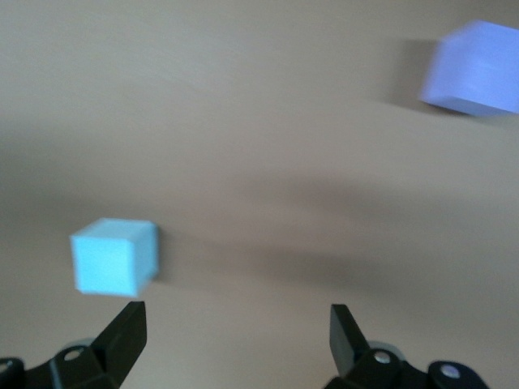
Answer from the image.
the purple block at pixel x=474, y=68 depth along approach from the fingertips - 110 millimetres
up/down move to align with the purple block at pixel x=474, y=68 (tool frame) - 153 millimetres up
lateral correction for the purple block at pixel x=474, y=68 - Right
